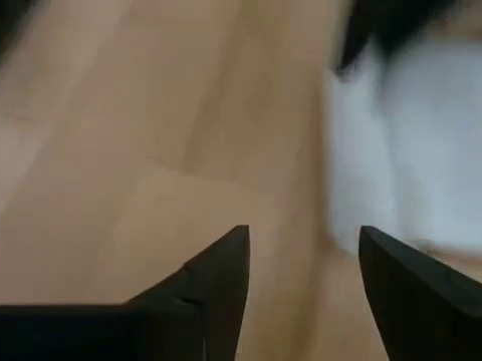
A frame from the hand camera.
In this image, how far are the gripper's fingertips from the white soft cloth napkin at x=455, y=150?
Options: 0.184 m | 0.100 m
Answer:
0.100 m
